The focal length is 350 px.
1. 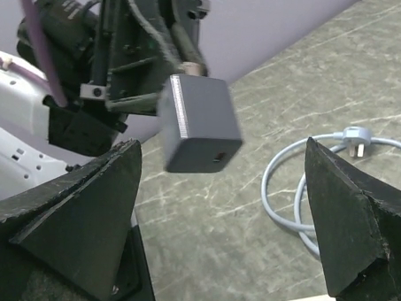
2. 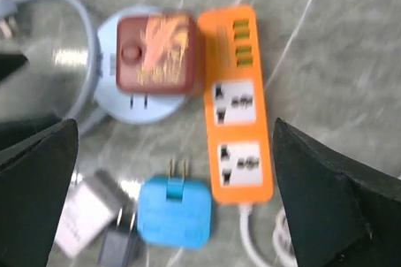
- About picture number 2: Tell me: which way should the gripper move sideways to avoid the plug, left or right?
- Right.
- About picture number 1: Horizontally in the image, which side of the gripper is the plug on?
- Right.
